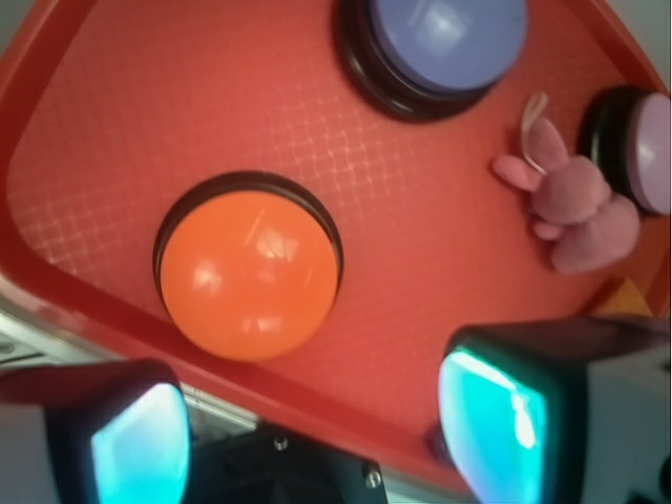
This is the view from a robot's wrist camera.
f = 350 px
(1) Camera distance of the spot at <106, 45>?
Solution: 13.9 centimeters
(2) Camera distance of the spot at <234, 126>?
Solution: 15.6 centimeters
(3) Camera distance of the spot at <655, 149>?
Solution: 17.1 centimeters
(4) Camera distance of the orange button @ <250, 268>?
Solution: 13.2 centimeters
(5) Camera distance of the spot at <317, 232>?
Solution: 13.5 centimeters
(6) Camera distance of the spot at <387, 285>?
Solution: 18.7 centimeters
